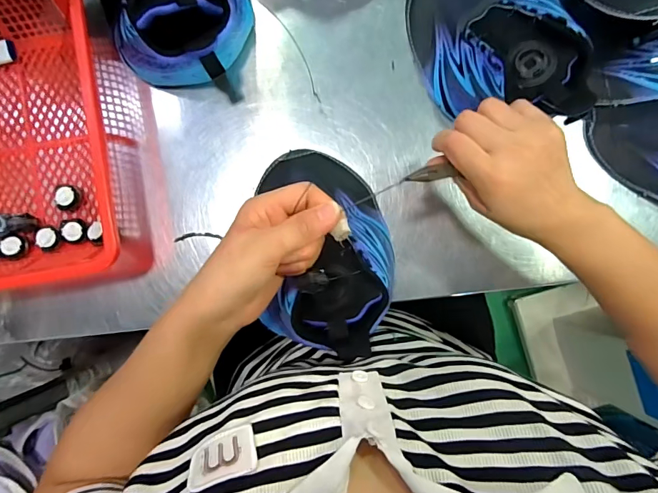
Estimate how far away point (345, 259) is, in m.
0.372
